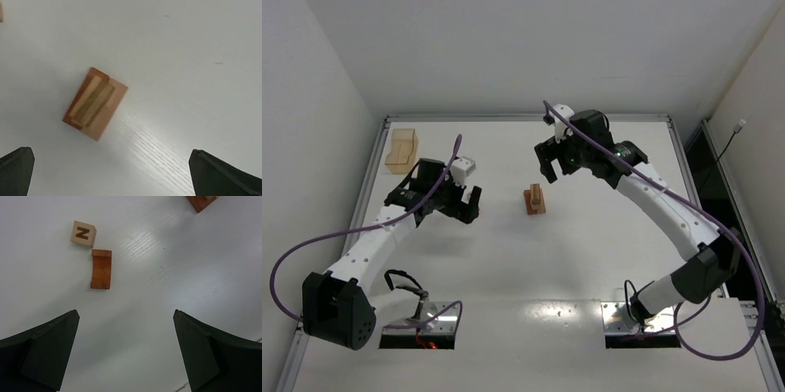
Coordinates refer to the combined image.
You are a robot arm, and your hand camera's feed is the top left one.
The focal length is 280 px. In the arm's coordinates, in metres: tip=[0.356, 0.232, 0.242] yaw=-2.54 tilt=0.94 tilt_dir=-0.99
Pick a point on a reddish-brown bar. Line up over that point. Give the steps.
Reddish-brown bar: pixel (95, 104)
Going straight down, the gripper lands at: (107, 145)
Gap right in the picture ≈ -0.015 m
Gap up in the picture ≈ 0.051 m
Picture right, in the arm's axes = (cos(yaw), sin(yaw)) = (cos(-2.54), sin(-2.54)) = (-0.824, -0.566)
Picture up, in the arm's axes = (-sin(yaw), cos(yaw)) = (0.566, -0.824)
Move = gap right × picture right + gap up × picture up = -0.015 × (-0.824, -0.566) + 0.051 × (0.566, -0.824) = (0.041, -0.034) m
Target = tip + move = (0.356, 0.232) + (0.041, -0.034) = (0.397, 0.198) m
Distance to move = √(0.041² + (-0.034)²) = 0.053 m
Lined up already (within 0.02 m)? 0.053 ≥ 0.02, so no
